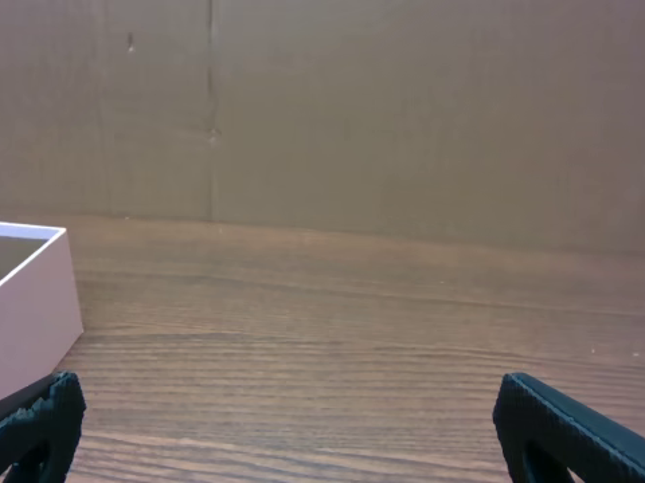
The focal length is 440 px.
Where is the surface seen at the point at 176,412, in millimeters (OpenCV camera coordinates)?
(-108, 126, 312)

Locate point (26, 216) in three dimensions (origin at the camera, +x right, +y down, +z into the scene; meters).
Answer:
(-0.417, -0.035, 0.574)

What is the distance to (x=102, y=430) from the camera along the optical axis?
28.9cm

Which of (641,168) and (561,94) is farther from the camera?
(641,168)

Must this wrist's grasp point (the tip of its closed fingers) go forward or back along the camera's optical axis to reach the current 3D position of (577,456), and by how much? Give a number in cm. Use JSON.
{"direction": "back", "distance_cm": 2.2}

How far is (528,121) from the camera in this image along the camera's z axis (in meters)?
0.59

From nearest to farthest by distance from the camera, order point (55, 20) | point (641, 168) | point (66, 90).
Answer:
point (55, 20) → point (66, 90) → point (641, 168)

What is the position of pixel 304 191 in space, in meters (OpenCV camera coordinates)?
(-0.027, -0.071, 0.613)

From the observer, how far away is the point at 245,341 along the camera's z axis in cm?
39.5

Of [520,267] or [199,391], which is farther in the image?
[520,267]

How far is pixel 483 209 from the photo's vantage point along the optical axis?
0.64 meters

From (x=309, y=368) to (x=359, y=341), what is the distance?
6.3 centimetres

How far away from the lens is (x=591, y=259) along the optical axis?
0.65 metres

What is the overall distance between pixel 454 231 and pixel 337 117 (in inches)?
9.46

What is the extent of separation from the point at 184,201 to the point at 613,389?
52.8 cm

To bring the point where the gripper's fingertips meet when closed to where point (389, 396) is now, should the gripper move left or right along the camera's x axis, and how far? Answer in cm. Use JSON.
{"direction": "right", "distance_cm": 6.1}

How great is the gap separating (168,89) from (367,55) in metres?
0.25

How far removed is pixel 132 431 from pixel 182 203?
0.38 m

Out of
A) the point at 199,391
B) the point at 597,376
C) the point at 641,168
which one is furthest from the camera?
the point at 641,168

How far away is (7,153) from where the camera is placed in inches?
22.12

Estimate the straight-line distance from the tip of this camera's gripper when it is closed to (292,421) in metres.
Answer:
0.25

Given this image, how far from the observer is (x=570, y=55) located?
1.817 feet

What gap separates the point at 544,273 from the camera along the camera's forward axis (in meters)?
0.59

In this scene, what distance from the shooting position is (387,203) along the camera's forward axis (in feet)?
2.06

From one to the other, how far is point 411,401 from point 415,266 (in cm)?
23.9

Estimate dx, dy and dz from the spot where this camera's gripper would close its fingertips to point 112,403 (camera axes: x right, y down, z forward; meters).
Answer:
(-0.148, 0.087, 0.217)

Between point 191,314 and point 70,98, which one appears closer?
point 191,314
